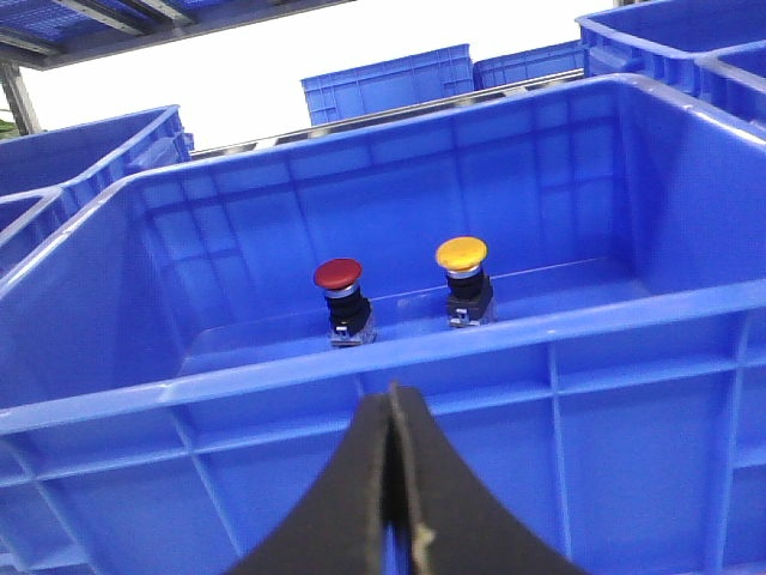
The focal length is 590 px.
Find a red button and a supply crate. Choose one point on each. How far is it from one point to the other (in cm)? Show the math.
Red button: pixel (336, 274), depth: about 45.8 cm
Supply crate: pixel (426, 77), depth: about 147.8 cm
Offset across the image: about 51.4 cm
Depth offset = 147.8 - 45.8 = 102.0 cm
Distance = sqrt(offset across the image^2 + depth offset^2) = sqrt(51.4^2 + 102.0^2) = 114.2 cm
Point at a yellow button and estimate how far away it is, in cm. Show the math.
Pixel: (459, 254)
Opposite edges: (436, 253), (486, 253)
Apparent span = 486 - 436 = 50 px
Physical span: about 3.8 cm
Depth = focal length * physical span / apparent span = 590 * 3.8 / 50 = 44.8 cm
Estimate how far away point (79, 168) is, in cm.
83.4
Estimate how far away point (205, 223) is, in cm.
51.5
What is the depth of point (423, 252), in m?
0.531
